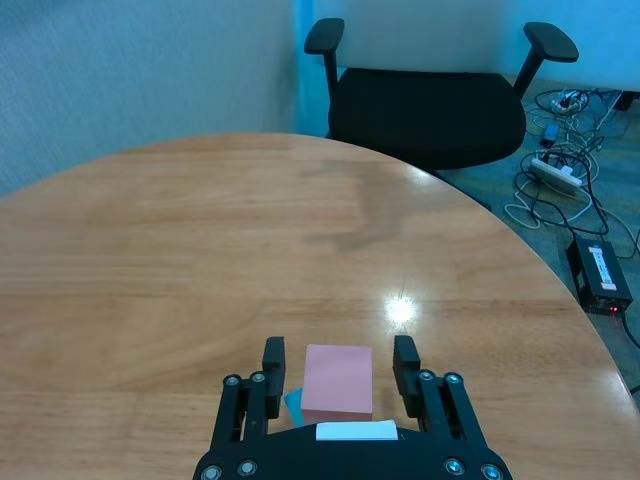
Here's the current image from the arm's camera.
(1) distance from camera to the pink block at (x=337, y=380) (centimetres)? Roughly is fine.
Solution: 16 cm.
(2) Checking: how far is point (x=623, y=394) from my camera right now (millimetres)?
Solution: 246 mm.
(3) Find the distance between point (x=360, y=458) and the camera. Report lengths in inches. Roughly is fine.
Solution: 4 in.
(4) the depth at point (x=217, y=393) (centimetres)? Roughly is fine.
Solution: 26 cm.
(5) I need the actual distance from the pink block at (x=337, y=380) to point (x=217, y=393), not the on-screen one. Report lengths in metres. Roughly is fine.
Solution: 0.13 m.
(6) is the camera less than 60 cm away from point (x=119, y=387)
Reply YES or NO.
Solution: YES.
